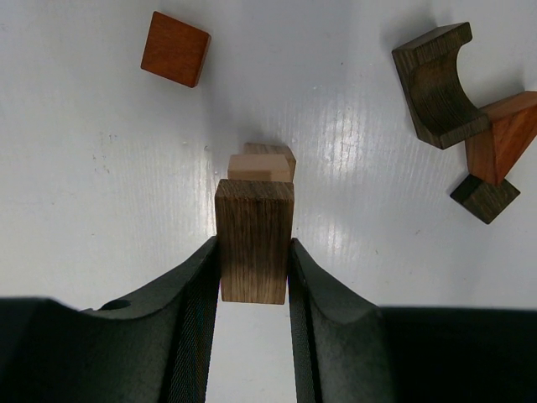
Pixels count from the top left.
If the camera rolled a half turn around its lens axis, which side of the image would the reddish-brown cube at (174,49) be on, left or right? right
Suppose the camera faces due south. Is the tan stacked blocks on the west or east side of the reddish wedge? east
Ranking the objects by how close they appear to the image's bottom edge, closest first, does the small dark cube at (484,197) rank above the reddish wedge? yes
Suppose a robot must pull the dark arch block at (437,84), not push it, so it lines up with the image centre. Which side of the dark arch block at (437,84) should the gripper hold, right or left? left
To centre the reddish wedge in the photo, should the camera be panned left or right? right
If y counts upward from the bottom of the image, does max(y of the reddish wedge, y of the reddish-brown cube at (174,49)) equal the y of the reddish wedge? no
